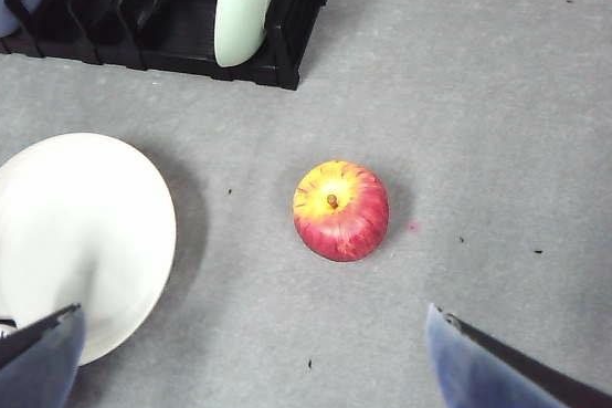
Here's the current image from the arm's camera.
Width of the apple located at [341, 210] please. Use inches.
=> 2.6
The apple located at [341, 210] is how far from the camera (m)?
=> 0.346
